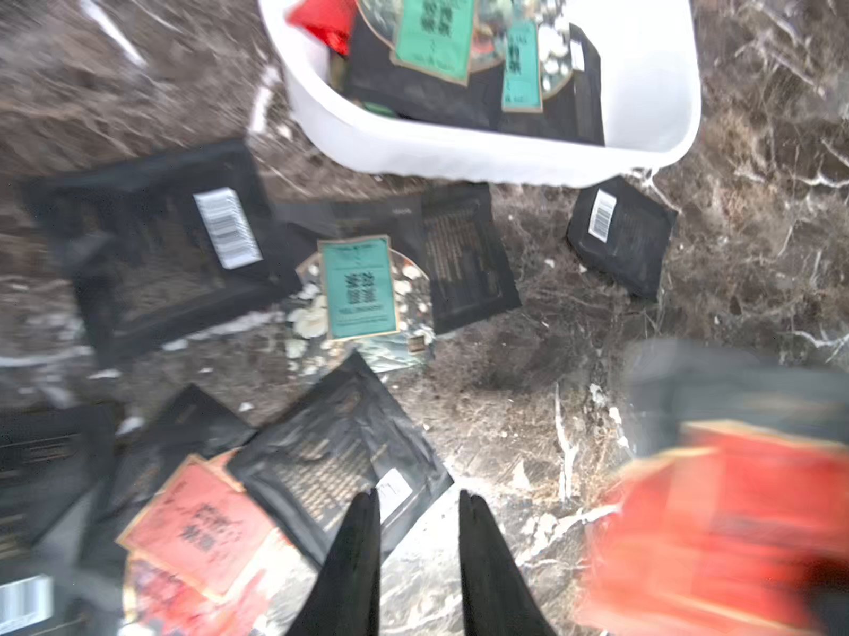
Question: Scanning the photo from the right edge inward, does the small black sachet at pixel 620,226 show up earlier than the barcoded black sachet at pixel 163,232?
Answer: Yes.

Question: To put the barcoded black sachet at pixel 163,232 on the opposite side of the red sachet at pixel 322,23 in the camera's view, should it be moved right or left?
Answer: Right.

Question: Suppose the picture is rotated 360 degrees. Which side of the gripper would the red sachet at pixel 322,23 then be on, left or right?
Answer: Left.

Question: Which gripper side, right or left, should face the small black sachet at pixel 620,226 for a sideways push, as the camera sees it?
Answer: Right.

